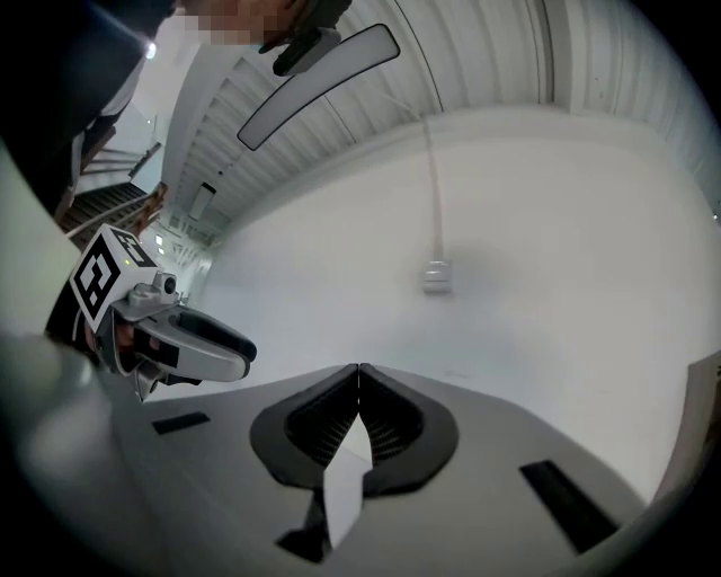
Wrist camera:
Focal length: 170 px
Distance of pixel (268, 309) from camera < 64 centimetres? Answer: no
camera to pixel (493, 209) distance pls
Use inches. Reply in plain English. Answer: In camera coordinates, pixel (493, 209) has a depth of 17.9 inches.
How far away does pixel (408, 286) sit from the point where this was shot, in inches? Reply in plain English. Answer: Relative to the camera, pixel (408, 286) sits at a depth of 20.5 inches.
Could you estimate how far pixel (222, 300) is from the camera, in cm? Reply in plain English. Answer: The camera sees pixel (222, 300) at a depth of 131.9 centimetres.
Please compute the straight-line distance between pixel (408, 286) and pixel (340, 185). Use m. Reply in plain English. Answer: Taking depth into account, pixel (408, 286) and pixel (340, 185) are 0.798 metres apart.
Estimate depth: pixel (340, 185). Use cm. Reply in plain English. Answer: In this image, the depth of pixel (340, 185) is roughly 95.6 centimetres.
